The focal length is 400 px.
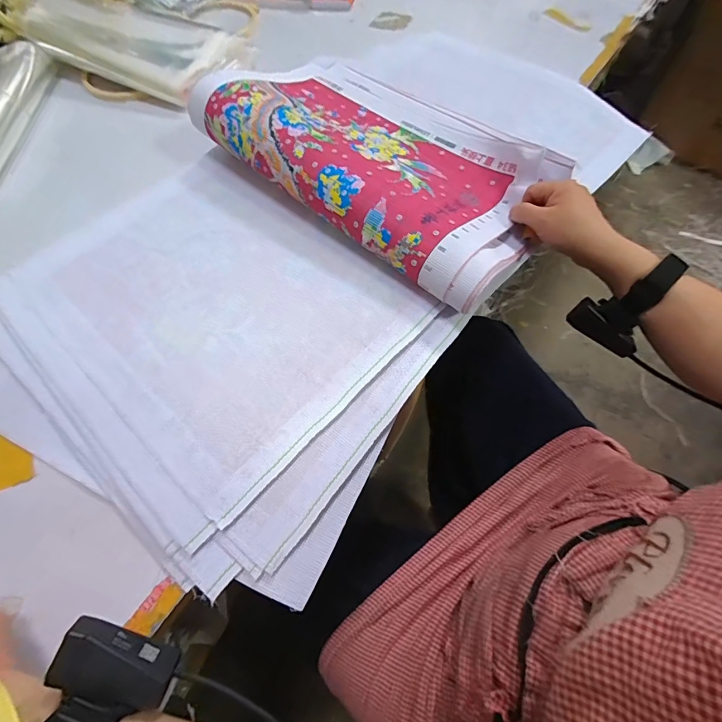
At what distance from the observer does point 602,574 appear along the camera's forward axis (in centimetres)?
30.5

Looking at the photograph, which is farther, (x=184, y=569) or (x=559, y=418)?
(x=559, y=418)

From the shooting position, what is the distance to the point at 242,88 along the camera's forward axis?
0.490 m

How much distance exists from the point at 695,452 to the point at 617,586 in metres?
1.057

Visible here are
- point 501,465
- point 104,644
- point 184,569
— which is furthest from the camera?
point 501,465

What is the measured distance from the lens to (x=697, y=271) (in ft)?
4.399

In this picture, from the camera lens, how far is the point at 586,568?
0.307 metres

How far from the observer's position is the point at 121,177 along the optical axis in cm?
55.6

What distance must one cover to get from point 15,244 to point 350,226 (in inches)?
17.09

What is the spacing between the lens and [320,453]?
1.174 feet

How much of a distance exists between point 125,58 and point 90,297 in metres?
0.473

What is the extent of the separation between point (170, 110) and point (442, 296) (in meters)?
0.566

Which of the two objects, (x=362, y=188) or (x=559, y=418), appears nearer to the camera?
(x=362, y=188)

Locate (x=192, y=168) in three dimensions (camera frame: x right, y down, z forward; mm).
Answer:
(-235, -269, 552)

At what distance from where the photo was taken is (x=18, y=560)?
1.106 ft

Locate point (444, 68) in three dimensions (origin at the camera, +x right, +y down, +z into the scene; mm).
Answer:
(135, -471, 640)

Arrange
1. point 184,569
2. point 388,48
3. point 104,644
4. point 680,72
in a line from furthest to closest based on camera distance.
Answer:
point 680,72
point 388,48
point 184,569
point 104,644

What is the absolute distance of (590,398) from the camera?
3.708 feet

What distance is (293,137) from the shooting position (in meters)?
0.457

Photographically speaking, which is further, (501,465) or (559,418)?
(501,465)

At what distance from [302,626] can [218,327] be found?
68.5cm

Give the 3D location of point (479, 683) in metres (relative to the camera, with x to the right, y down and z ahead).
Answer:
(0.094, 0.257, 0.316)

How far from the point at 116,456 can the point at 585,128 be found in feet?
2.442
